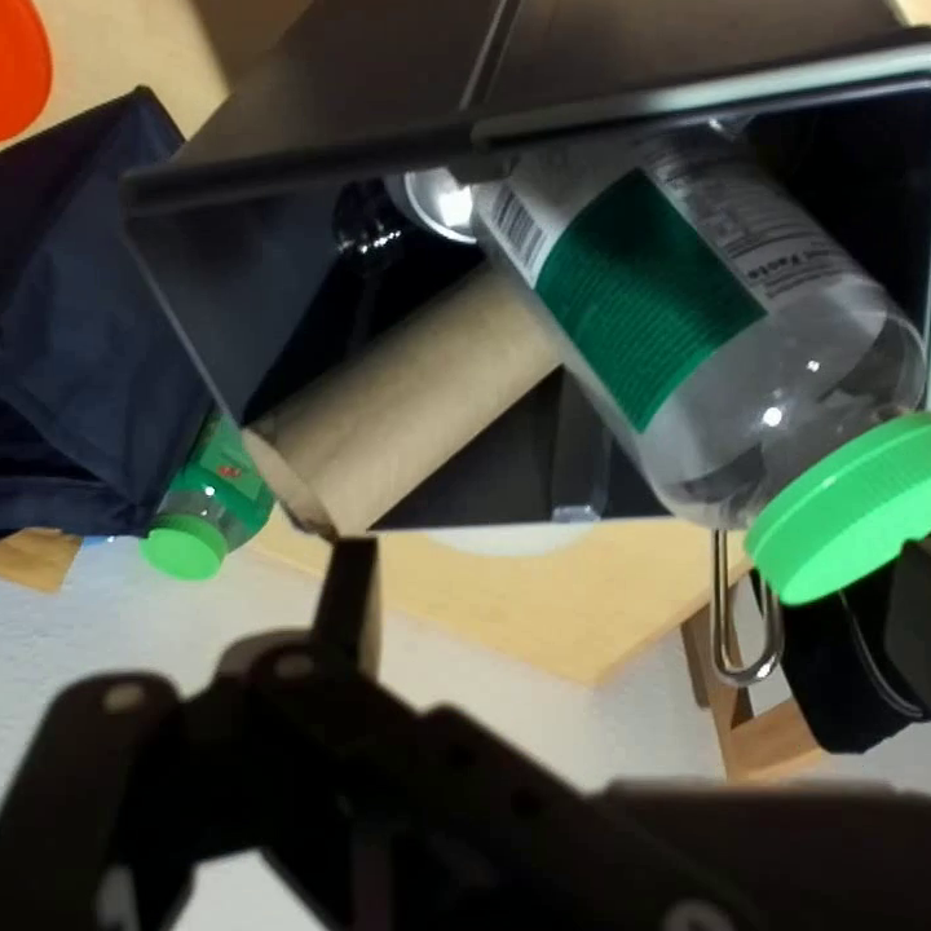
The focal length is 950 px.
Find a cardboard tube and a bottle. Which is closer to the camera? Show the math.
Cardboard tube: at (360, 437), depth: about 31.0 cm
Bottle: at (738, 344), depth: about 23.9 cm
Depths: 23.9 < 31.0
Closer: bottle
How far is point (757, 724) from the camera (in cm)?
102.6
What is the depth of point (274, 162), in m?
0.249
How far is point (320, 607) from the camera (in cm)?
13.1
